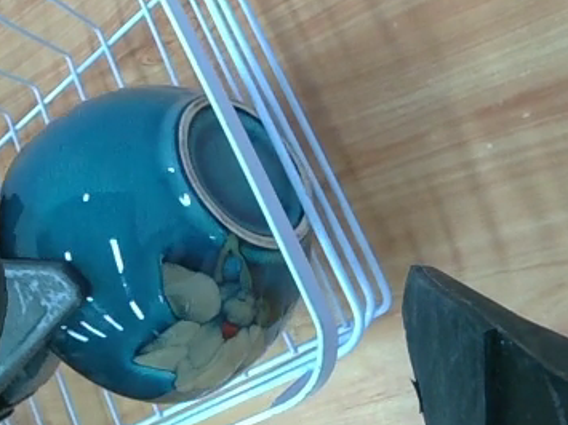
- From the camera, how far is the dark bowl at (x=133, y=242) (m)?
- Roughly 0.209m.
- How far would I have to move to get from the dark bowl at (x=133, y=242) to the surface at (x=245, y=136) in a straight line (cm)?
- That's roughly 4.9cm.
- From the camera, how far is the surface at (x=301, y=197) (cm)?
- Around 23.9cm.
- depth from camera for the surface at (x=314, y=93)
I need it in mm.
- That's 332mm.
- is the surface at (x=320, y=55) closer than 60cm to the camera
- yes
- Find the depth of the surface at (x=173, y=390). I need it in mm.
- Roughly 227mm.
